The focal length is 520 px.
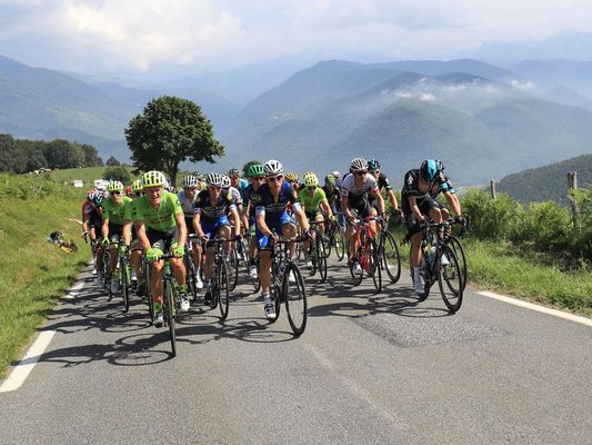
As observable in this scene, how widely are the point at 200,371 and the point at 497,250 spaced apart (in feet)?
27.6

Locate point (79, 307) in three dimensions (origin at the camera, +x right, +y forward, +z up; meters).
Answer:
(-4.20, 10.12, -1.65)

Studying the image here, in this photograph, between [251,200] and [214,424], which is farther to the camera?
[251,200]

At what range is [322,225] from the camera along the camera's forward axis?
12.0 m

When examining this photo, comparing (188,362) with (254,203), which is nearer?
(188,362)

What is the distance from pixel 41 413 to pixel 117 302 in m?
5.58

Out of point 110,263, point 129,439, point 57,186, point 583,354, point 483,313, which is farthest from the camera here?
point 57,186

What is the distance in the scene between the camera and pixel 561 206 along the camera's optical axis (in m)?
11.8

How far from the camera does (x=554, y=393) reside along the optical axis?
4423mm

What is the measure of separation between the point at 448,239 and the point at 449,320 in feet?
4.49

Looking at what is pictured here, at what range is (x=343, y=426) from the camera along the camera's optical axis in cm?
418

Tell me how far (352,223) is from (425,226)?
189 cm

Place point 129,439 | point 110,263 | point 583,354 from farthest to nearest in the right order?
point 110,263 → point 583,354 → point 129,439

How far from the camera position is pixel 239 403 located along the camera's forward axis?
15.8ft

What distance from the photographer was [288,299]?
727cm

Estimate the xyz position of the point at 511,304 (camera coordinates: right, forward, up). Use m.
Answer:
(3.12, 7.55, -1.18)

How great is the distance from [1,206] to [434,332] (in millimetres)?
22921

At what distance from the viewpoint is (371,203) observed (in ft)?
35.5

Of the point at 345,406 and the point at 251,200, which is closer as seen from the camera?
the point at 345,406

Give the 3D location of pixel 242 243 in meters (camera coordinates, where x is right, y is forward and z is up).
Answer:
(-1.29, 12.64, -0.50)

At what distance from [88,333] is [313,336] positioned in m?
3.65

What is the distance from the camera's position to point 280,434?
4161 mm

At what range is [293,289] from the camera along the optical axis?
7141 millimetres
